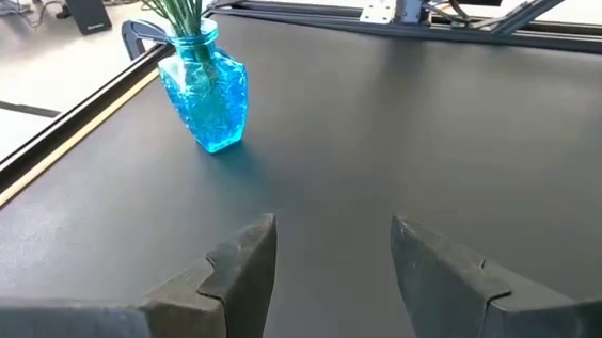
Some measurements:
Report the depth value at pixel (117, 285). [mm] Answer in JSON. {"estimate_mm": 278}
Which is farther out, pixel (555, 225) or pixel (357, 32)? Answer in JSON. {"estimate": "pixel (357, 32)"}
Please tell me whether pixel (585, 208) or pixel (101, 317) is farther from the camera. Answer in JSON. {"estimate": "pixel (585, 208)"}
Which one is closer to the lens, pixel (601, 121) or the blue vase at (207, 93), in this image? Answer in JSON. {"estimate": "blue vase at (207, 93)"}
